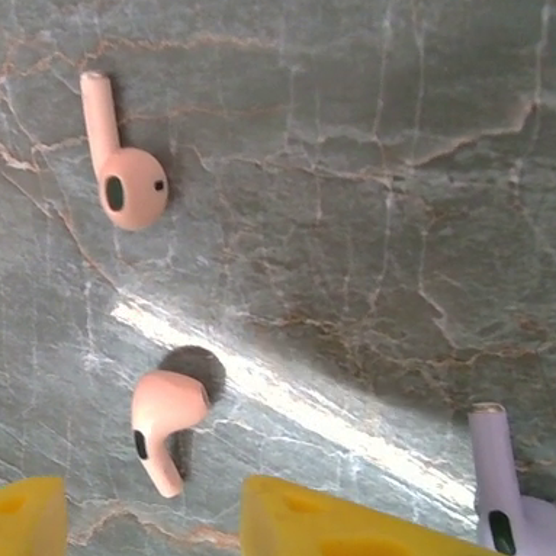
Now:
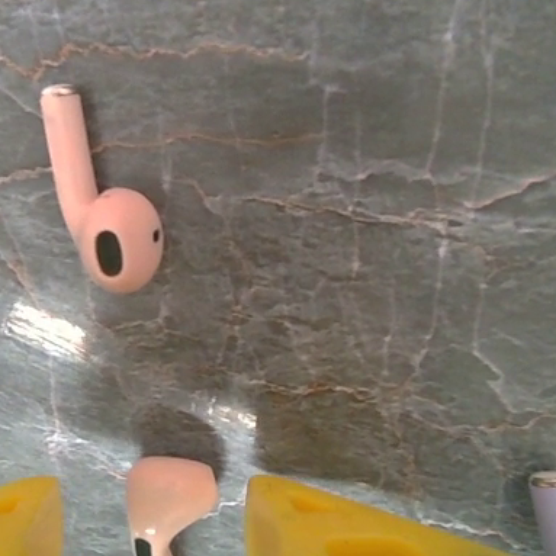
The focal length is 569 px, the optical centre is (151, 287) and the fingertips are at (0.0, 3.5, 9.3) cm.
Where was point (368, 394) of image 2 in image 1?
[332, 327]
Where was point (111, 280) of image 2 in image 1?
[116, 215]
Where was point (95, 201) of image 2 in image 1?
[112, 156]
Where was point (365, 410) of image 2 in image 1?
[331, 342]
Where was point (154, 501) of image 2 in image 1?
[154, 404]
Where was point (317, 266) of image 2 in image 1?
[288, 215]
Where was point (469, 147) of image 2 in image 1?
[407, 113]
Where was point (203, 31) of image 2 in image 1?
[200, 27]
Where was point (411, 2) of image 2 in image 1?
out of view
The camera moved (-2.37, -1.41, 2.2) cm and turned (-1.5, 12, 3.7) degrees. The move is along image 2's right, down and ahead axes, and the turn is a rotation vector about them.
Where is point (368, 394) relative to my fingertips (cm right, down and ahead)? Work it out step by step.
Same point in image 1: (332, 327)
Lens distortion: small
With the camera's turn undone = (332, 327) rotated by (1.5, -12, -3.7) degrees = (209, 303)
Shift in x = 209 - 368 = -159 px
Pixels from centre = 209 - 151 = 58 px
Depth = (focal length * move right - pixels from centre * move ahead) / shift = (569 * (-2.37) - 58 * 2.2) / (-159) = (-1348.53 - 127.6) / (-159) = -1476.13 / (-159) = 9.3 cm
Right of the camera = (x - centre x) * depth / focal length = (368 - 151) * 9.3 / 569 = 3.5 cm
Down from the camera = (y - centre y) * depth / focal length = (394 - 287) * 9.3 / 569 = 1.7 cm
Offset = (right, down, depth) - fingertips = (3.5, 1.7, 9.3) - (0.0, 3.5, 9.3) = (3.5, -1.8, 0.0) cm
Between the fingers? maybe
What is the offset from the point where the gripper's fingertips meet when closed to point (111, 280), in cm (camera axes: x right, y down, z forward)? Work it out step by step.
Same point in image 1: (116, 215)
Lens distortion: small
With the camera's turn undone = (116, 215) rotated by (1.5, -12, -3.7) degrees = (-13, 203)
Shift in x = -13 - 111 = -124 px
Pixels from centre = -13 - 151 = -164 px
Depth = (focal length * move right - pixels from centre * move ahead) / shift = (569 * (-2.37) - (-164) * 2.2) / (-124) = (-1348.53 - (-360.8)) / (-124) = -987.73 / (-124) = 8.0 cm
Right of the camera = (x - centre x) * depth / focal length = (111 - 151) * 8.0 / 569 = -0.6 cm
Down from the camera = (y - centre y) * depth / focal length = (280 - 287) * 8.0 / 569 = -0.1 cm
Offset = (right, down, depth) - fingertips = (-0.6, -0.1, 8.0) - (0.0, 3.5, 9.3) = (-0.6, -3.6, -1.3) cm
Between the fingers? no
